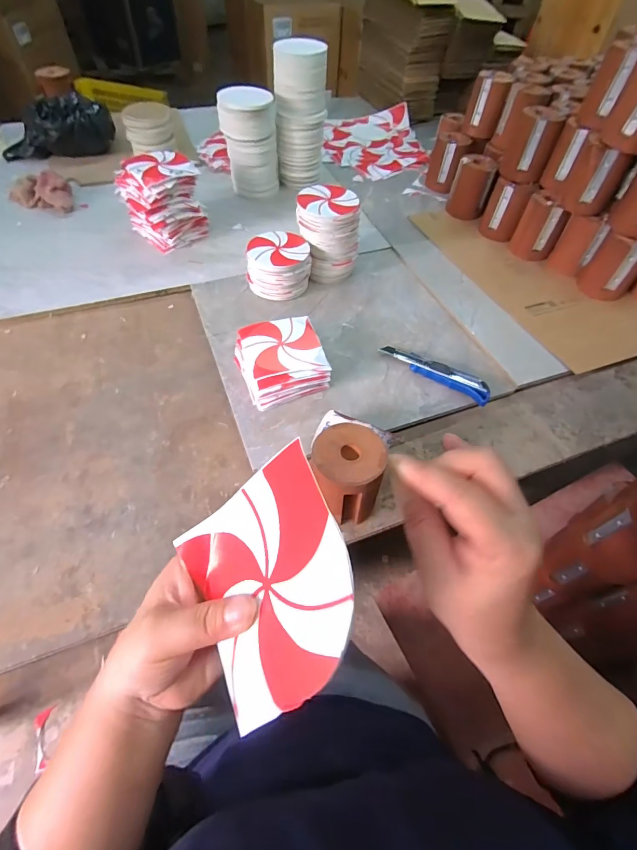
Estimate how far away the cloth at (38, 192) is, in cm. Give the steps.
Edges: (9, 191), (74, 202)
Real size ≈ 13.4 cm
Apparent size = √((74 − 9)² + (202 − 191)²) = 66 px
Focal length ≈ 400 px
Depth = focal length × real size ÷ apparent size = 400 × 13.4 ÷ 66 = 81.2 cm
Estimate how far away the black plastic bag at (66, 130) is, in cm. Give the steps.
Edges: (5, 149), (113, 142)
Real size ≈ 24.6 cm
Apparent size = √((113 − 5)² + (149 − 142)²) = 108 px
Depth = focal length × real size ÷ apparent size = 400 × 24.6 ÷ 108 = 91.1 cm
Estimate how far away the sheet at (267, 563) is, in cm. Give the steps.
Edges: (299, 439), (243, 736)
Real size ≈ 14.7 cm
Apparent size = √((299 − 243)² + (736 − 439)²) = 302 px
Depth = focal length × real size ÷ apparent size = 400 × 14.7 ÷ 302 = 19.5 cm
